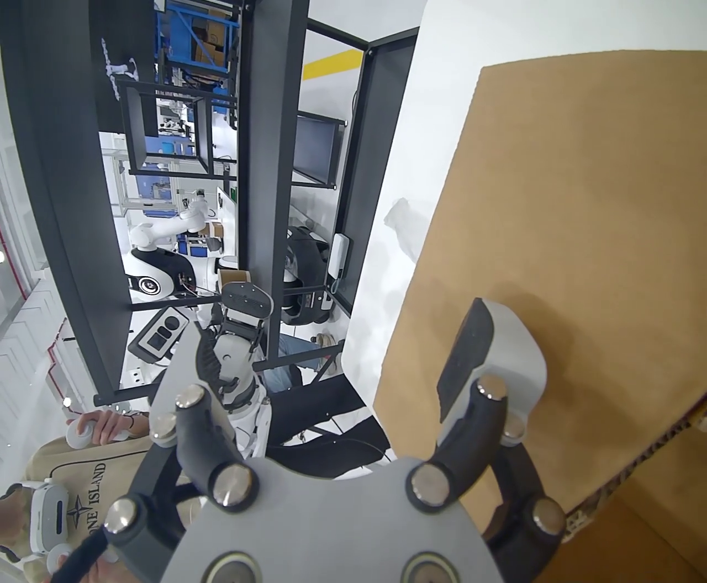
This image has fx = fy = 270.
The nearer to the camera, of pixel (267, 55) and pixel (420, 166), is pixel (420, 166).
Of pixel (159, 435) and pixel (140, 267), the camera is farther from pixel (140, 267).
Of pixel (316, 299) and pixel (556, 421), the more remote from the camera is pixel (316, 299).
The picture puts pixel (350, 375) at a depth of 55.0cm.
